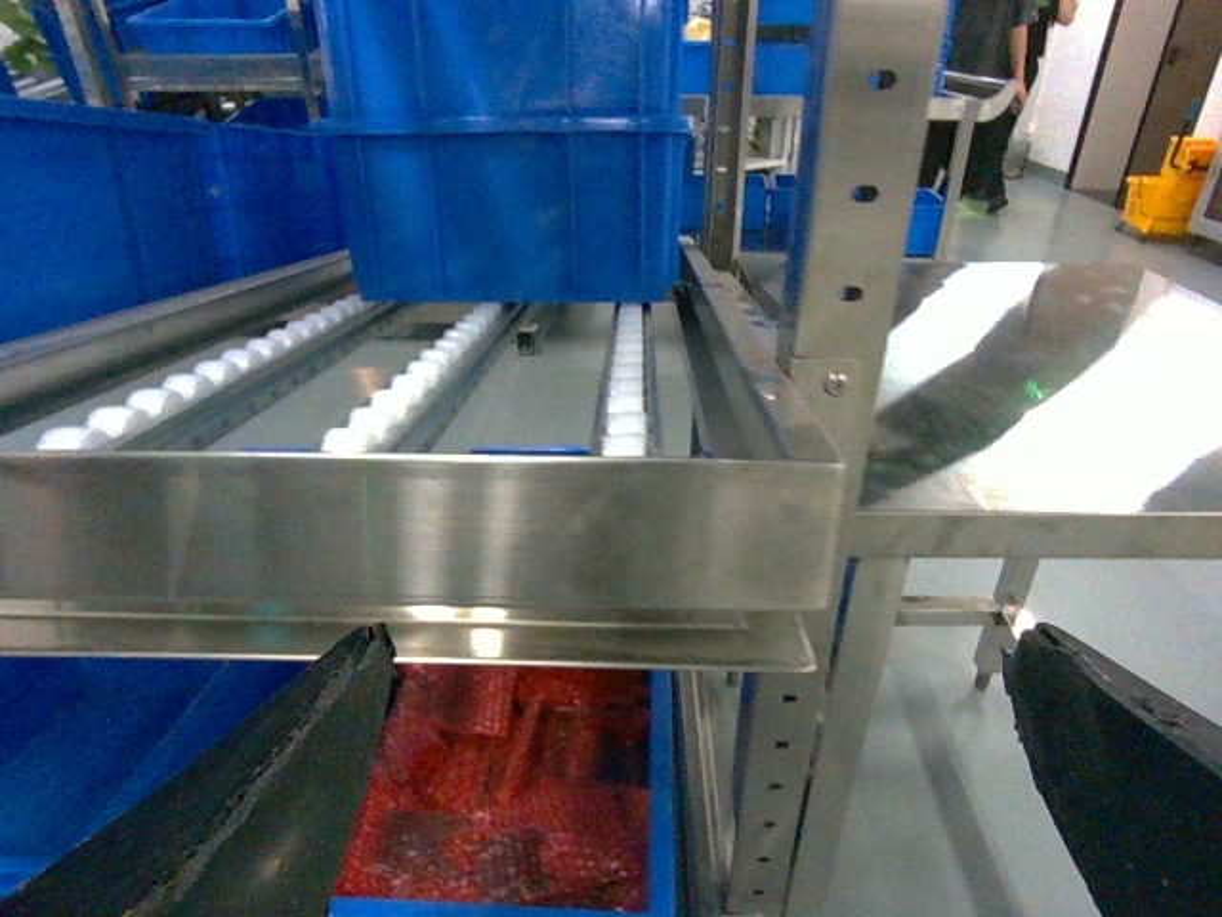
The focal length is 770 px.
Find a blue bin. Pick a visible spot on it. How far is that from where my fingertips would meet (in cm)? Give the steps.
Where the fingertips would meet: pixel (691, 648), depth ~ 10.1 cm
Blue bin: pixel (413, 62), depth ~ 68.2 cm
Forward = object depth - fingertip depth = 68.2 - 10.1 = 58.1 cm
Right of the fingertips ~ -19.7 cm
Down from the fingertips ~ -39.3 cm
Total distance = sqrt(forward**2 + right**2 + down**2) = sqrt(58.1**2 + (-19.7)**2 + (-39.3)**2) = 72.9 cm
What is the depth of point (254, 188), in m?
0.825
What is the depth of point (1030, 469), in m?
0.555
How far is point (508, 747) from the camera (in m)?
0.816
